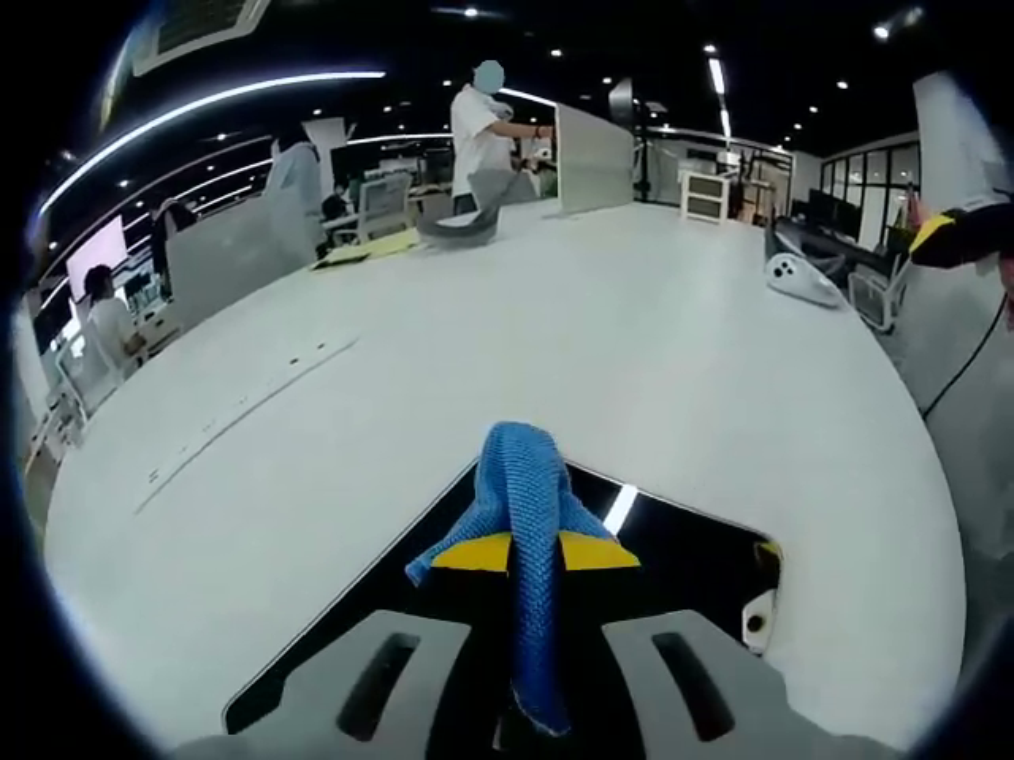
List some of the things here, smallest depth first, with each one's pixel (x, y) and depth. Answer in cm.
1. black tablet: [716, 569], 10.8 cm
2. yellow paper: [393, 244], 71.2 cm
3. white desk divider: [594, 155], 94.7 cm
4. office chair: [490, 187], 128.1 cm
5. office chair: [384, 203], 207.1 cm
6. computer monitor: [438, 163], 491.6 cm

